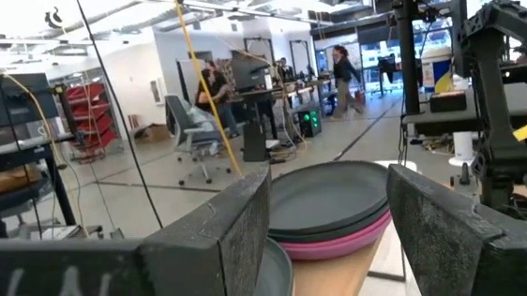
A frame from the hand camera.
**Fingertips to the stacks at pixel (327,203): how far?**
about 293 millimetres

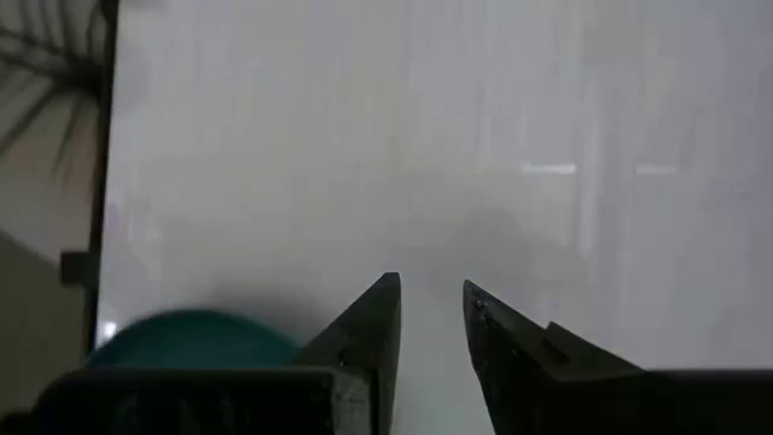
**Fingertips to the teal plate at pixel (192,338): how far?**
about 191 millimetres

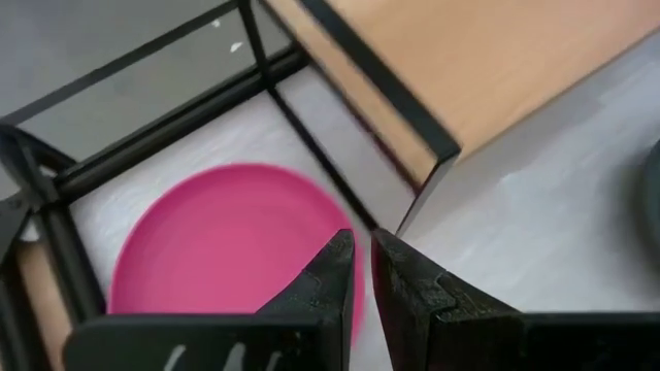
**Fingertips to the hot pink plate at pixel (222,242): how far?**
about 211 millimetres

